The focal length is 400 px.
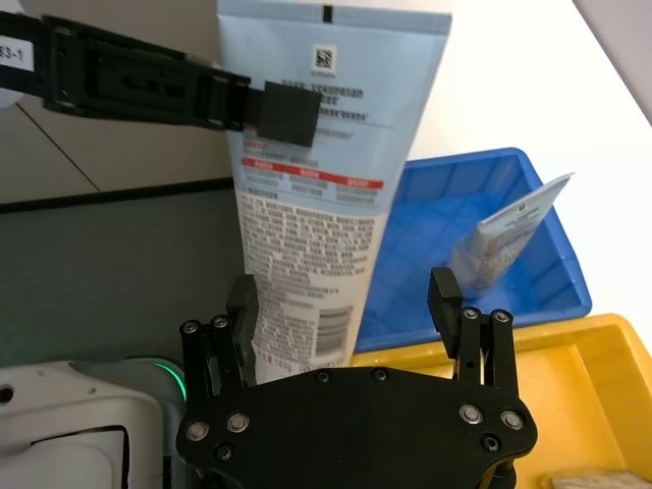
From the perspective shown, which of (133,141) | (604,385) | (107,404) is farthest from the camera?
(133,141)

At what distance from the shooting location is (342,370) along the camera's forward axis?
12.5cm

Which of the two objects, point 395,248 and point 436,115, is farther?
point 436,115

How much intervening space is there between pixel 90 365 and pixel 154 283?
0.383 meters

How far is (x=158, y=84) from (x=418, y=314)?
329mm

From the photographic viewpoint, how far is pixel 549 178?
1.541ft

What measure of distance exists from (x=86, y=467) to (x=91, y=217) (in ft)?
3.218

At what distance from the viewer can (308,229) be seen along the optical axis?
6.47 inches

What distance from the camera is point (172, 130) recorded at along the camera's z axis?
3.703 feet

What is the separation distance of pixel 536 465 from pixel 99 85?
40.1 centimetres

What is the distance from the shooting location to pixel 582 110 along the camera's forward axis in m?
0.513

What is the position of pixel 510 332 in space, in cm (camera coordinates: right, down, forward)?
(6.7, 3.3, 14.6)

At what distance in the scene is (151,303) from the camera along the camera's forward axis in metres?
1.229

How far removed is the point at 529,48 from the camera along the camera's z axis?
549 millimetres

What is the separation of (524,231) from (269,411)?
0.792ft

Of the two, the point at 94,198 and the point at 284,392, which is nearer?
the point at 284,392

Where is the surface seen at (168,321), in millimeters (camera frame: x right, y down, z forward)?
(-477, 234, 1196)

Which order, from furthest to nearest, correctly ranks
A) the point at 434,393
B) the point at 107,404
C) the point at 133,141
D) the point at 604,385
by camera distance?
the point at 133,141
the point at 107,404
the point at 604,385
the point at 434,393

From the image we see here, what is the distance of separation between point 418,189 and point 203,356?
1.092 ft

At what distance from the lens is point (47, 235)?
1.375 meters

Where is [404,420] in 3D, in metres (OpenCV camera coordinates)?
(0.021, 0.048, 0.108)

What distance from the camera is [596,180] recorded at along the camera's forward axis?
470 millimetres

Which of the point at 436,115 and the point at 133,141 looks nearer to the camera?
the point at 436,115
